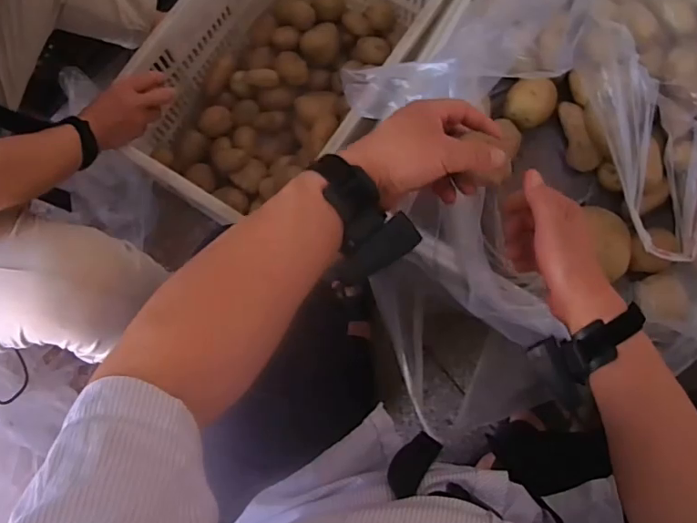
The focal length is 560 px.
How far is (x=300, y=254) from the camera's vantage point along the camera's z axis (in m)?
0.374

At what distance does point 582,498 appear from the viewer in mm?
487

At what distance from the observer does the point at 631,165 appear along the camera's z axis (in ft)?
1.810

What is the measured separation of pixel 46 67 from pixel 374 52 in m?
0.587

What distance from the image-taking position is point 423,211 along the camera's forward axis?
0.634 meters

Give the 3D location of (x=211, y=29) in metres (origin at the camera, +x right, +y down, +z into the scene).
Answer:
(-0.207, -0.368, 0.811)

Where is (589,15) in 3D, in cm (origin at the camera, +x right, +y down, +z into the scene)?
(27.3, -27.2, 53.9)

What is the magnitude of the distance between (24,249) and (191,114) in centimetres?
49.4

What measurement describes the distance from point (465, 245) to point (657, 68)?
34.1cm

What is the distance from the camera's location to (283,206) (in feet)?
1.265

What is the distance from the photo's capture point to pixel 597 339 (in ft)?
1.365

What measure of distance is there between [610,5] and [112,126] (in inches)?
25.23

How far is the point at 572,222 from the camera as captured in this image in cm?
46.2

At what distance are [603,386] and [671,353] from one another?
24.3cm

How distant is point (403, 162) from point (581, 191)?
34.1 centimetres

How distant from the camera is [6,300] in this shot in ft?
1.507

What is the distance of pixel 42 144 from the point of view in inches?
20.56

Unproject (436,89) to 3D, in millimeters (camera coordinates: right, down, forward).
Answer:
(94, -178, 560)
